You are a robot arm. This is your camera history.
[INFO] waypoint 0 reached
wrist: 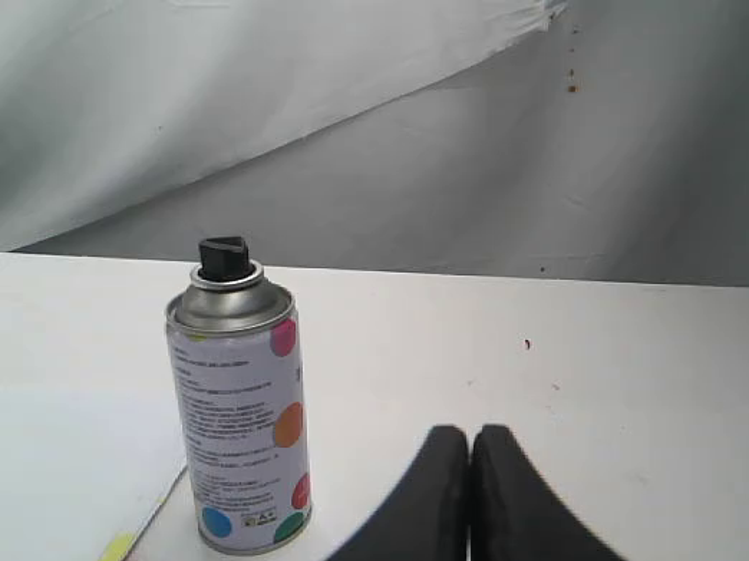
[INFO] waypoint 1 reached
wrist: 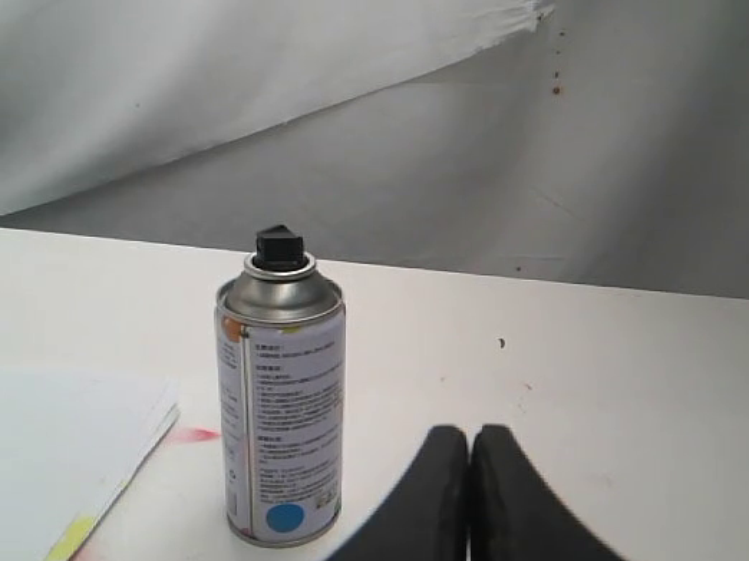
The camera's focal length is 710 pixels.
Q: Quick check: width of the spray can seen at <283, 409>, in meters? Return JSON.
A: {"estimate_m": 0.060}
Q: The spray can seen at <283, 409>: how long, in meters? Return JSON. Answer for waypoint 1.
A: {"estimate_m": 0.166}
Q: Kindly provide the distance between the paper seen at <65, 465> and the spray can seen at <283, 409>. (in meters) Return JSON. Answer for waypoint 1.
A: {"estimate_m": 0.162}
